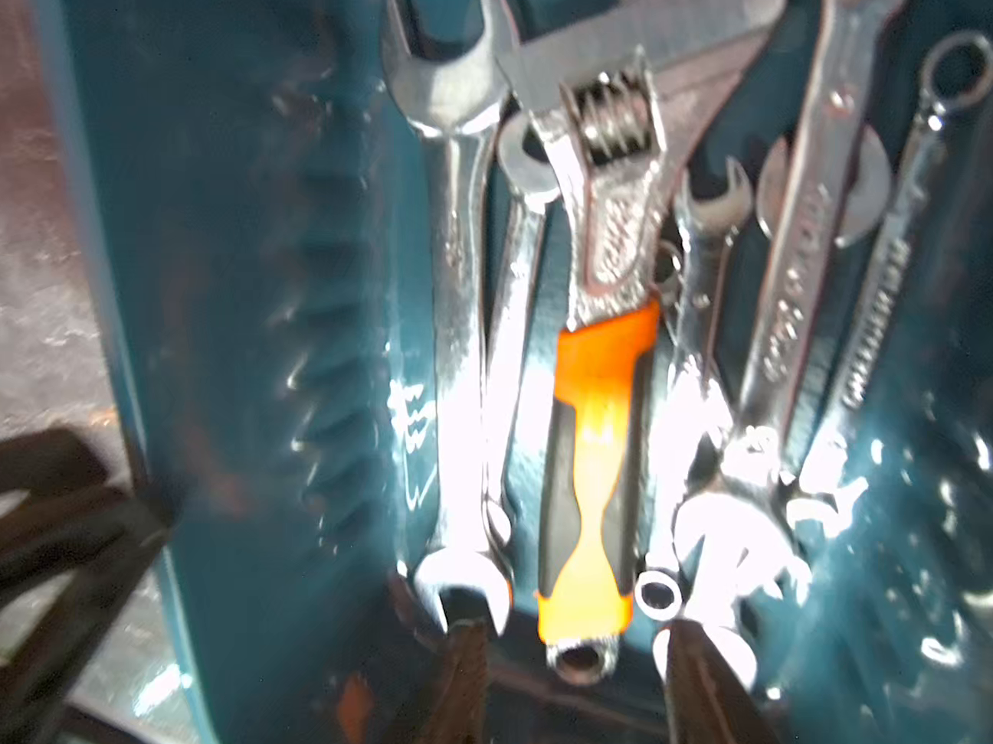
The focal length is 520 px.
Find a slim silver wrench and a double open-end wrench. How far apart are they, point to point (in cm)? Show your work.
Slim silver wrench: at (922, 154), depth ≈ 10.4 cm
Double open-end wrench: at (452, 96), depth ≈ 12.1 cm
Offset in the image plane ≈ 10.0 cm
Depth offset = 12.1 - 10.4 = 1.7 cm
Distance = √(offset in the image plane² + depth offset²) = √(10.0² + 1.7²) = 10.1 cm
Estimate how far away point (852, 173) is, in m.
0.108
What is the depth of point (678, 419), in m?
0.138
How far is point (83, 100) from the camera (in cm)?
8.0
